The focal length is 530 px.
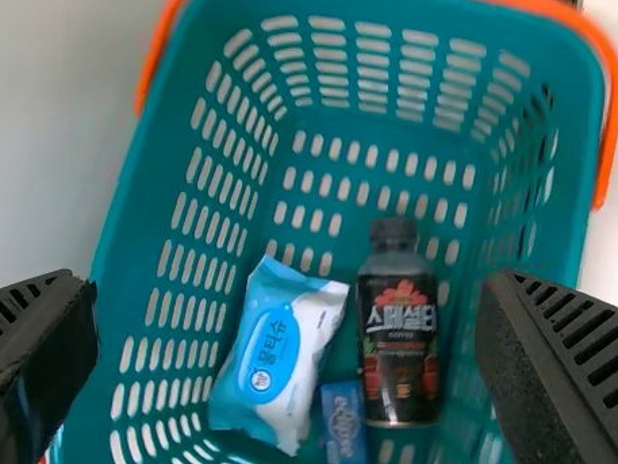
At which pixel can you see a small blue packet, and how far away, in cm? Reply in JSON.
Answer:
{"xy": [345, 432], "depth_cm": 43.7}

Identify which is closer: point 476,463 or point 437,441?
point 476,463

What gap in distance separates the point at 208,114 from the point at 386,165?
0.191 meters

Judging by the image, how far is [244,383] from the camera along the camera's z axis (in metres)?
0.425

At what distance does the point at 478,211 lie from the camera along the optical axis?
46.5 cm

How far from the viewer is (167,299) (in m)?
0.374

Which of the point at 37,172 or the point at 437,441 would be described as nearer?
the point at 37,172

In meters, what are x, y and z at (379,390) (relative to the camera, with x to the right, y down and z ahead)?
(0.054, 0.121, 0.401)

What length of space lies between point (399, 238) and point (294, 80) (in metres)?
0.163

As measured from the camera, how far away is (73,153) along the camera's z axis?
15.32 inches

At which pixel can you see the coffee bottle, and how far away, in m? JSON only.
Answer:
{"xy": [399, 355], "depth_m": 0.400}

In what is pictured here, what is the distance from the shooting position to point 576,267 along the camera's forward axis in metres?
0.269

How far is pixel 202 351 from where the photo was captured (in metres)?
0.440

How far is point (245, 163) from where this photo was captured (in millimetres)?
445

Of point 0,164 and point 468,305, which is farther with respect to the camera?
point 468,305

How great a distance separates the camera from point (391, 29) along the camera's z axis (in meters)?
0.370

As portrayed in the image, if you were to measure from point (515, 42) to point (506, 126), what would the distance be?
85mm

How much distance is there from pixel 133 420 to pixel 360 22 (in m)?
0.316

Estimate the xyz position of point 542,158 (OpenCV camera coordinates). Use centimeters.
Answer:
(15.2, -4.8, 33.8)

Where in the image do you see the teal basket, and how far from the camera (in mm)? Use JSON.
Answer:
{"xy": [350, 3], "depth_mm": 356}
